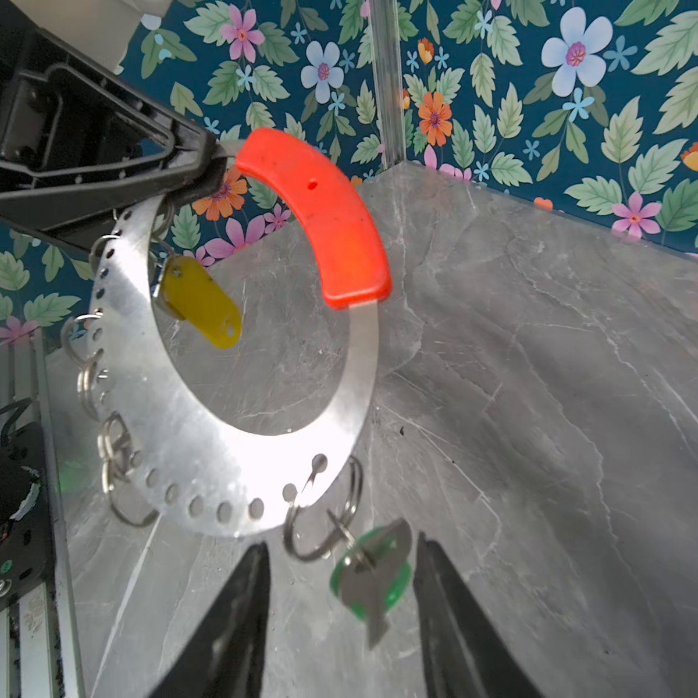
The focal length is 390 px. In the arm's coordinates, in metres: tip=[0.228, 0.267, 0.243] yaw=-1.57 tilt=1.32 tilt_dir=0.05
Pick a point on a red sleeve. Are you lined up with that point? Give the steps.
Red sleeve: pixel (323, 211)
Going straight down, the gripper lands at: (336, 560)
Gap right in the picture: about 0.007 m (measured parallel to the ground, though from here the point appears left of the landing spot)
Gap up in the picture: about 0.061 m
Picture right, in the arm's axes = (cos(yaw), sin(yaw)) = (cos(-1.57), sin(-1.57)) = (0.001, -1.000)
Picture up, in the arm's axes = (-sin(yaw), cos(yaw)) = (1.000, 0.001)
Move = gap right * picture right + gap up * picture up = 0.007 * (0.001, -1.000) + 0.061 * (1.000, 0.001) = (0.061, -0.007) m
Target = tip + move = (0.228, 0.267) + (0.061, -0.007) = (0.289, 0.260) m
Distance to move = sqrt(0.061^2 + (-0.007)^2) = 0.061 m
Lined up (within 0.02 m)? 0.061 >= 0.02, so no
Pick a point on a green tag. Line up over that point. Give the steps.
Green tag: pixel (398, 583)
Going straight down, the gripper lands at: (336, 560)
Gap right in the picture: about 0.014 m
Gap up in the picture: about -0.005 m
Picture right, in the arm's axes = (cos(yaw), sin(yaw)) = (cos(-1.57), sin(-1.57)) = (0.001, -1.000)
Picture up, in the arm's axes = (-sin(yaw), cos(yaw)) = (1.000, 0.001)
Move = gap right * picture right + gap up * picture up = 0.014 * (0.001, -1.000) + (-0.005) * (1.000, 0.001) = (-0.005, -0.014) m
Target = tip + move = (0.228, 0.267) + (-0.005, -0.014) = (0.223, 0.253) m
Distance to move = sqrt((-0.005)^2 + (-0.014)^2) = 0.015 m
Lined up to begin with (within 0.02 m)? 0.015 < 0.02, so yes
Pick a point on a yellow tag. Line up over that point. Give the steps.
Yellow tag: pixel (202, 303)
Going straight down, the gripper lands at: (336, 560)
Gap right in the picture: about -0.055 m
Gap up in the picture: about 0.096 m
Picture right, in the arm's axes = (cos(yaw), sin(yaw)) = (cos(-1.57), sin(-1.57)) = (0.001, -1.000)
Picture up, in the arm's axes = (-sin(yaw), cos(yaw)) = (1.000, 0.001)
Move = gap right * picture right + gap up * picture up = -0.055 * (0.001, -1.000) + 0.096 * (1.000, 0.001) = (0.096, 0.055) m
Target = tip + move = (0.228, 0.267) + (0.096, 0.055) = (0.324, 0.322) m
Distance to move = sqrt(0.096^2 + 0.055^2) = 0.111 m
Lined up to begin with (within 0.02 m)? 0.111 >= 0.02, so no
